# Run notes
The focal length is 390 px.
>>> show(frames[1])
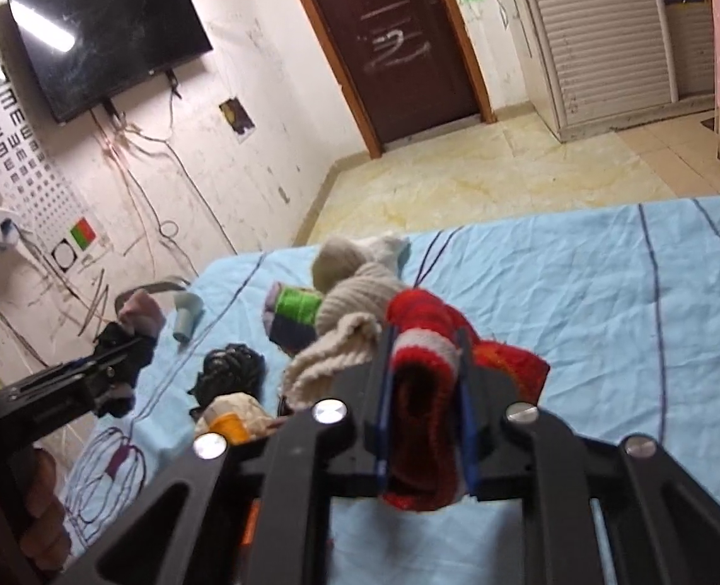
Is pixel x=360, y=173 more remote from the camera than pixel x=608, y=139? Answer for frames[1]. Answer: yes
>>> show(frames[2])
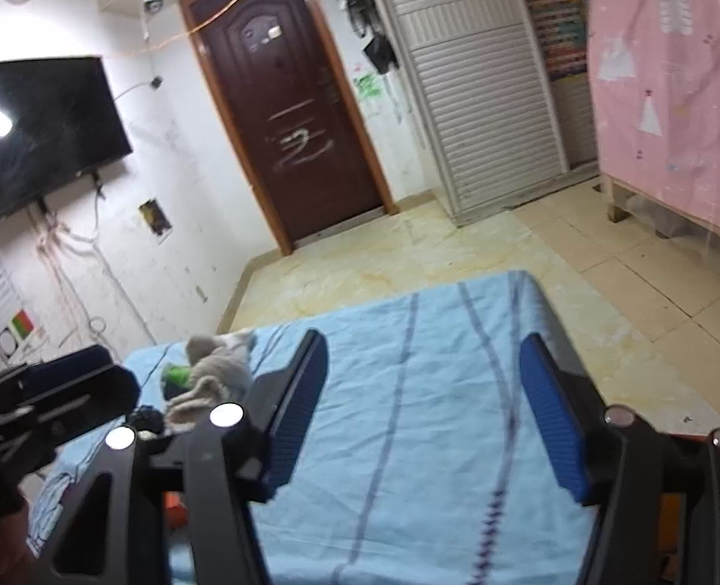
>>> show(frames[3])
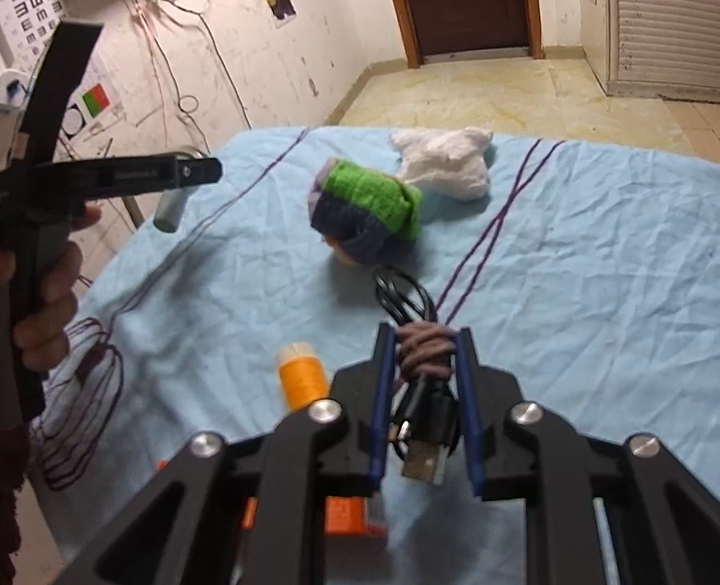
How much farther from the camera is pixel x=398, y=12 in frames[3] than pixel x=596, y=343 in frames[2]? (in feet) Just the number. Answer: 3
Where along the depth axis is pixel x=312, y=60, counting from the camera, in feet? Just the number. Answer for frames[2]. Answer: 7
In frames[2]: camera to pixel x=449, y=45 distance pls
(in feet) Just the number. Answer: 5
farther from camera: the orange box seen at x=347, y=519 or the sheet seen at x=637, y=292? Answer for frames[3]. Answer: sheet
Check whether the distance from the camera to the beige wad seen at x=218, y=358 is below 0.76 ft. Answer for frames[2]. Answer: no
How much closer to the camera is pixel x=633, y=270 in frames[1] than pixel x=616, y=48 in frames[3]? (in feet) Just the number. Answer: 3
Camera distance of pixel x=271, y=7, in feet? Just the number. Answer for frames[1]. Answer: 6
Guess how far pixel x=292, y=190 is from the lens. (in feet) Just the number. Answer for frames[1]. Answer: 7
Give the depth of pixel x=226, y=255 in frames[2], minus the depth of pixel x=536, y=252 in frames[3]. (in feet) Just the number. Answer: 8
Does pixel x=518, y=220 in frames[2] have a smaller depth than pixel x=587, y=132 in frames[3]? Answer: no
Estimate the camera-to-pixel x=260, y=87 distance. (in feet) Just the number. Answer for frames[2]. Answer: 8
